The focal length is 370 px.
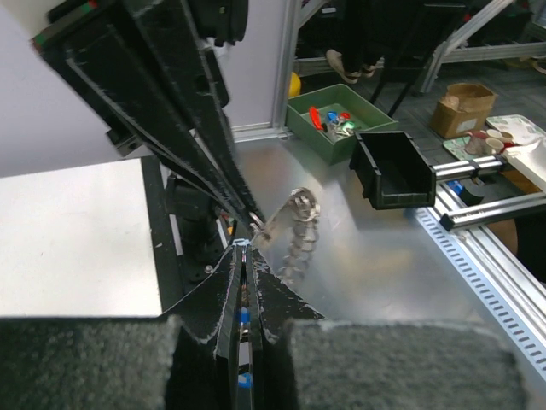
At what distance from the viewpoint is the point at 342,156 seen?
836mm

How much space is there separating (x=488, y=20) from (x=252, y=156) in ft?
10.020

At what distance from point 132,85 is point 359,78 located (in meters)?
2.809

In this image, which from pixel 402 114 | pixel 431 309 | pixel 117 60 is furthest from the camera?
pixel 402 114

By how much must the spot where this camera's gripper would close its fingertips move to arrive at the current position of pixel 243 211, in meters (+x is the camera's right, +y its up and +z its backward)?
(-0.005, 0.016, -0.051)

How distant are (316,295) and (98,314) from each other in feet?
1.107

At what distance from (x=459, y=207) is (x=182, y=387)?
848 mm

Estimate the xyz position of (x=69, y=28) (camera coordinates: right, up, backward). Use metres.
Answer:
(-0.079, 0.069, -0.139)

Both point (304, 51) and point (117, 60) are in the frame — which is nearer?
point (117, 60)

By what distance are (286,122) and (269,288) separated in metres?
0.844

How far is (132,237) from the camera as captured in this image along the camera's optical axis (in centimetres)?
64.0

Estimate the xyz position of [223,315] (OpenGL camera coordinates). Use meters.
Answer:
(-0.011, -0.024, -0.079)

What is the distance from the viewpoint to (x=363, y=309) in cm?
59.4

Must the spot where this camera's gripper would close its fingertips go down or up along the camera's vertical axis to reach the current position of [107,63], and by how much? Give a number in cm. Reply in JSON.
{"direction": "up", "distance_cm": 7.8}

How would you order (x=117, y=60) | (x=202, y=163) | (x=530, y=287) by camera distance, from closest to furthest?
(x=117, y=60) → (x=202, y=163) → (x=530, y=287)

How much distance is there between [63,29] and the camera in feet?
0.453

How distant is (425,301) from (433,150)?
6.946ft

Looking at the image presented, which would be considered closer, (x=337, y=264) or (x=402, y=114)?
(x=337, y=264)

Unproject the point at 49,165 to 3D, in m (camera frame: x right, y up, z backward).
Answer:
(-0.497, 0.088, -0.786)

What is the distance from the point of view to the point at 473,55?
10.665 ft

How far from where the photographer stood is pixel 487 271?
67.6cm

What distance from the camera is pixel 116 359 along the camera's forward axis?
3.0 cm

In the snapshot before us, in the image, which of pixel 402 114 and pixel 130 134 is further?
pixel 402 114

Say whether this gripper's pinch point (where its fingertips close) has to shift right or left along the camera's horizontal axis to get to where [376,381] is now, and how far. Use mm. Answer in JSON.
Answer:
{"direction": "right", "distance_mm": 19}

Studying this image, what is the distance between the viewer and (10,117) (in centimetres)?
68.8

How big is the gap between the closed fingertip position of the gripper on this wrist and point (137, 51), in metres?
0.099

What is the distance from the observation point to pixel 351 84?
2710 millimetres
